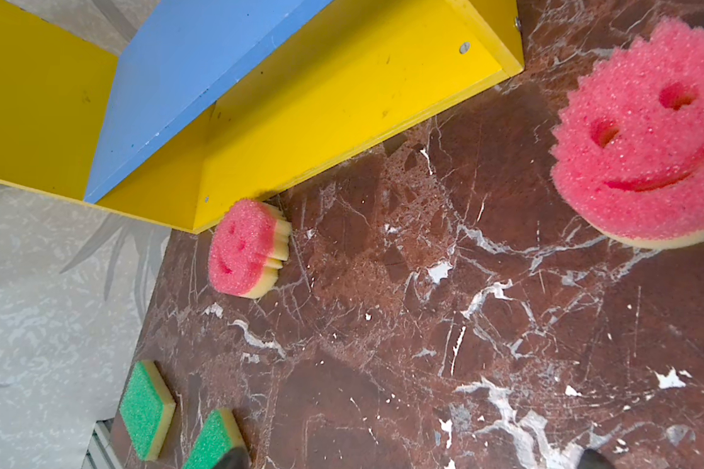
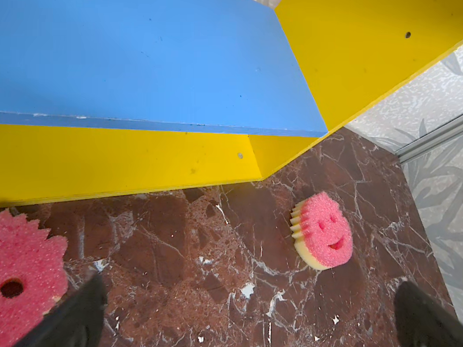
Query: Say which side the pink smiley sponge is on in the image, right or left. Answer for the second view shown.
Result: right
